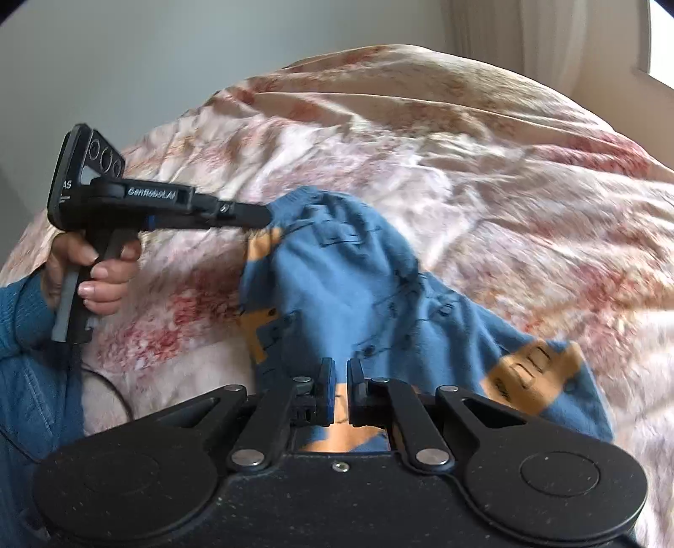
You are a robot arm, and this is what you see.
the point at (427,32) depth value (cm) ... 149.6
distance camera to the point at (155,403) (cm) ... 22.0
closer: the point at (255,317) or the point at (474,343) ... point at (474,343)
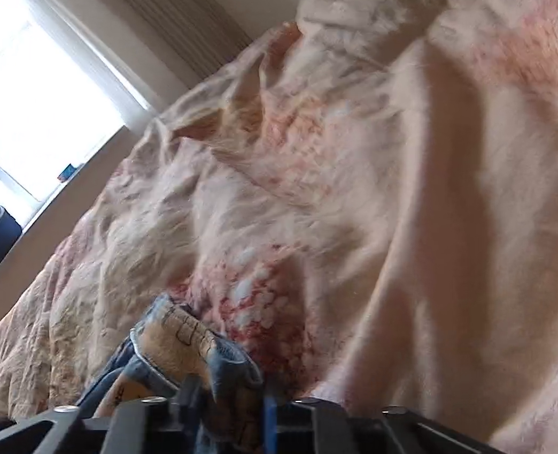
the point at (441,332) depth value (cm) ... 12.0
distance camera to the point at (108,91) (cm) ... 149.6
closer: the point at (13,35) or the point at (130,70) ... point at (130,70)
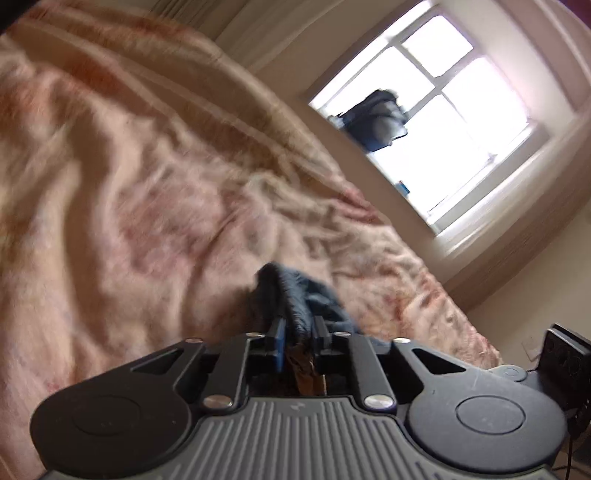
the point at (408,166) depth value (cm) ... 222.9
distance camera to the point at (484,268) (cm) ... 160.1
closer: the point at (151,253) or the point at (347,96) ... point at (151,253)
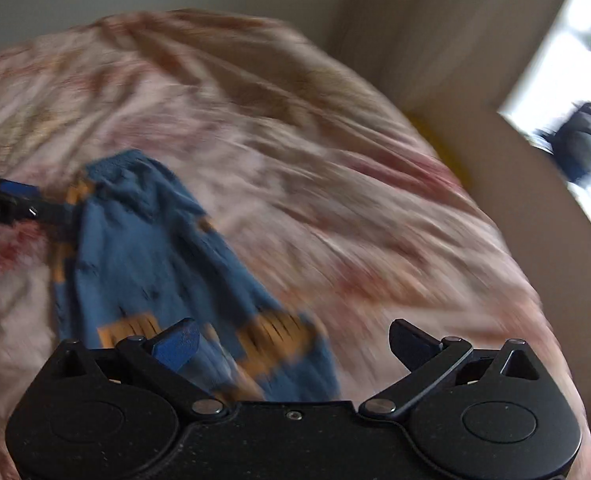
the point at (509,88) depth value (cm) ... 107.2
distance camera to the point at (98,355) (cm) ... 7.1
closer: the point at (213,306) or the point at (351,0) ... point at (213,306)
